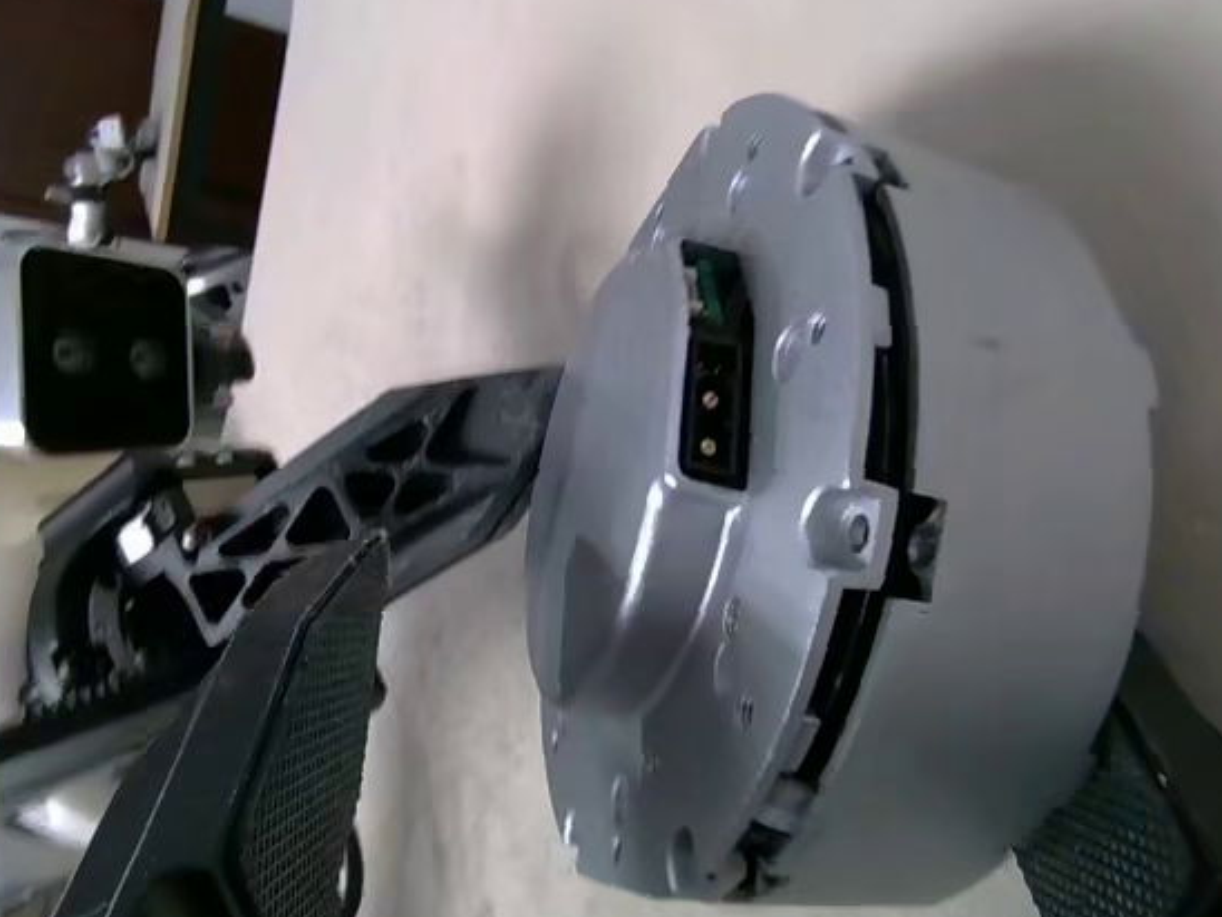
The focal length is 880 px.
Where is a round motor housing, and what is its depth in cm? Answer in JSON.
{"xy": [839, 509], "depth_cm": 6.7}
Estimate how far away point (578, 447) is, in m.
0.111
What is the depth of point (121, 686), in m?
0.156
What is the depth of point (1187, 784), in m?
0.063
